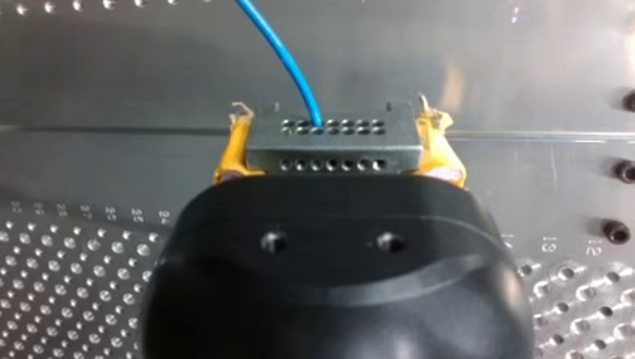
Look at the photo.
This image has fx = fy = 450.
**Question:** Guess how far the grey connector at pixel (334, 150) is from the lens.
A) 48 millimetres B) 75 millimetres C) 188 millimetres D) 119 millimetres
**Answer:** D

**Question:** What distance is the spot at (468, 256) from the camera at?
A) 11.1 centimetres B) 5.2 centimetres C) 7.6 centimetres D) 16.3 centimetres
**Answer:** C

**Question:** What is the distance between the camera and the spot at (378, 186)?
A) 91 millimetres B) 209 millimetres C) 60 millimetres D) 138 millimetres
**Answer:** A

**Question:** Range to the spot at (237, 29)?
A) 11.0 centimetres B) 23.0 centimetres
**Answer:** B

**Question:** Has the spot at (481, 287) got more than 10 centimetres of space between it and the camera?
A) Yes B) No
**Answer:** B

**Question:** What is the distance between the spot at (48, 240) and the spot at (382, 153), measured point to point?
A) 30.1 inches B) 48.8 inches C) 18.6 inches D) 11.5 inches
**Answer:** D

